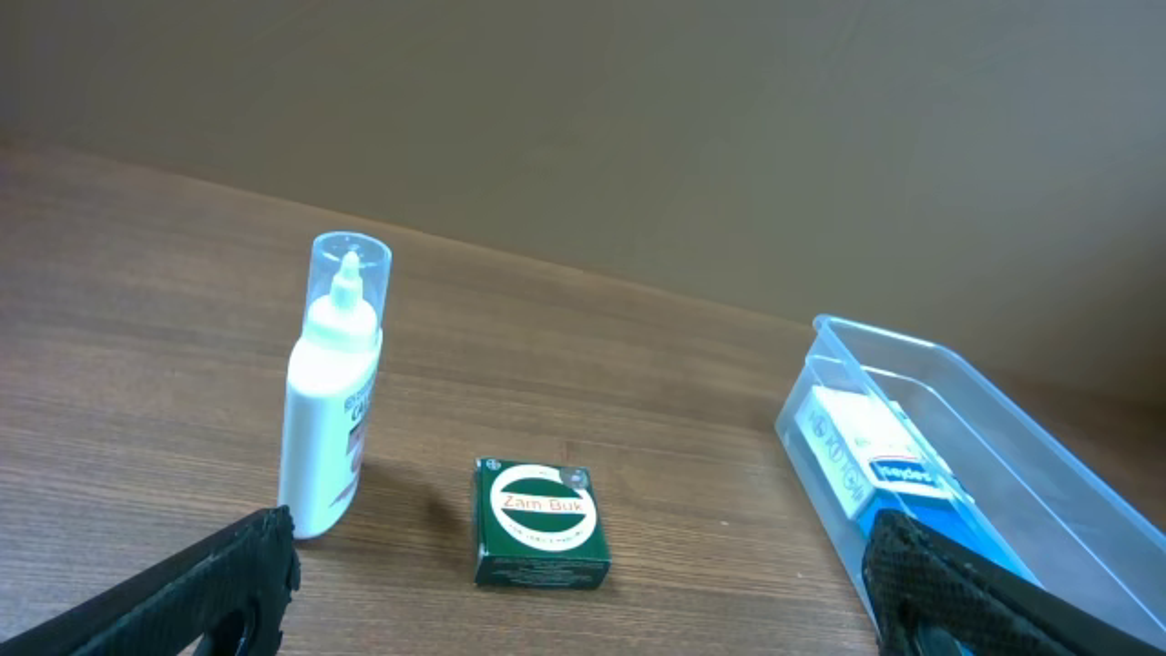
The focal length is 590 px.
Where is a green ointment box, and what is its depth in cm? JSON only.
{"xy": [536, 507], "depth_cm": 29.5}
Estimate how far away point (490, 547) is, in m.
0.273
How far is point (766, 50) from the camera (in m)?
0.537
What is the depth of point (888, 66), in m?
0.552
